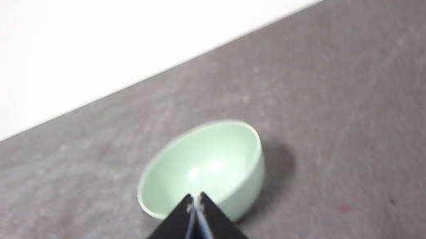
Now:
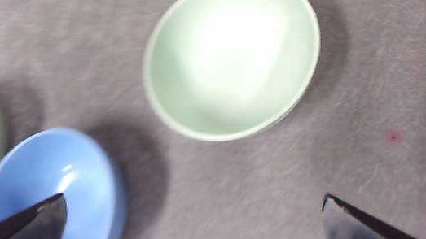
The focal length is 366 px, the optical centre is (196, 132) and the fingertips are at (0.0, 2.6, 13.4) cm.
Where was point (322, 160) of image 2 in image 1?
out of view
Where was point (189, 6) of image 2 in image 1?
[174, 152]
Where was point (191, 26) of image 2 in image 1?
[176, 168]
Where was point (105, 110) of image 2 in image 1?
out of view
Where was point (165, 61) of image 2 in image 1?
[158, 191]
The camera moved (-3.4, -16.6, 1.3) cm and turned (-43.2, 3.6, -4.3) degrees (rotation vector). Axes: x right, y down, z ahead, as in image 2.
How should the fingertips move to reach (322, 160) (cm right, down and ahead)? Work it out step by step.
In image 1: out of view, so can't triangulate
Estimated depth: about 28.5 cm
Right of the camera = (x - centre x) * depth / focal length = (322 - 196) * 28.5 / 366 = 9.8 cm
Down from the camera = (y - centre y) * depth / focal length = (160 - 132) * 28.5 / 366 = 2.2 cm
From the fingertips = (right, down, depth) - fingertips = (9.8, 2.2, 28.5) - (0.0, 2.6, 13.4) = (9.8, -0.4, 15.1) cm
Is that point where the fingertips would close? no
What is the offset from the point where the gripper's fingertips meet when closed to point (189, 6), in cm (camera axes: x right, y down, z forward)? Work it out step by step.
In image 1: (174, 152)
Lens distortion: small
With the camera's turn undone = (174, 152) rotated by (43.2, -3.6, 4.3) degrees = (150, -181)
Shift in y = -181 - 6 = -187 px
Pixels from centre = -181 - 132 = -313 px
Depth = (focal length * move down - pixels from centre * move ahead) / shift = (366 * (-16.6) - (-313) * 1.3) / (-187) = (-6075.6 - (-406.9)) / (-187) = -5668.7 / (-187) = 30.3 cm
Right of the camera = (x - centre x) * depth / focal length = (189 - 196) * 30.3 / 366 = -0.6 cm
Down from the camera = (y - centre y) * depth / focal length = (6 - 132) * 30.3 / 366 = -10.4 cm
From the fingertips = (right, down, depth) - fingertips = (-0.6, -10.4, 30.3) - (0.0, 2.6, 13.4) = (-0.6, -13.0, 16.9) cm
Is that point where the fingertips would close? no
